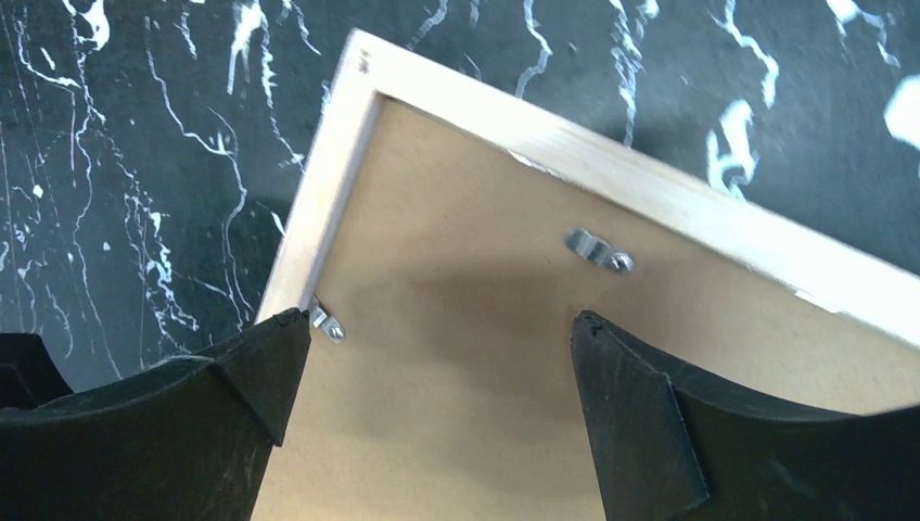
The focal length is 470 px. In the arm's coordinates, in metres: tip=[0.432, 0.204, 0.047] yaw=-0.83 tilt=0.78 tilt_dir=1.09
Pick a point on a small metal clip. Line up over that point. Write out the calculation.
Small metal clip: pixel (323, 320)
Spot straight below the gripper: (457, 305)
Error right in the image ~ -0.055 m
Error up in the image ~ -0.010 m
Image right, in the arm's axes = (cos(yaw), sin(yaw)) = (cos(-0.83), sin(-0.83)) = (0.675, -0.738)
Image up, in the arm's axes = (-sin(yaw), cos(yaw)) = (0.738, 0.675)
Move = error right * image right + error up * image up = -0.055 * (0.675, -0.738) + (-0.010) * (0.738, 0.675) = (-0.045, 0.034) m
Target = tip + move = (0.432, 0.204) + (-0.045, 0.034) = (0.387, 0.238) m
Distance to move = sqrt((-0.045)**2 + 0.034**2) = 0.056 m
Lined up to begin with (within 0.02 m)? 0.056 >= 0.02, so no
